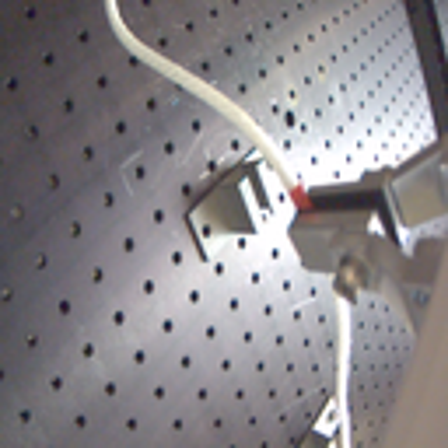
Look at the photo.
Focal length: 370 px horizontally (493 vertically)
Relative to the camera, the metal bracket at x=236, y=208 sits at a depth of 252 mm.
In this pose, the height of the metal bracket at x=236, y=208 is 29 mm.
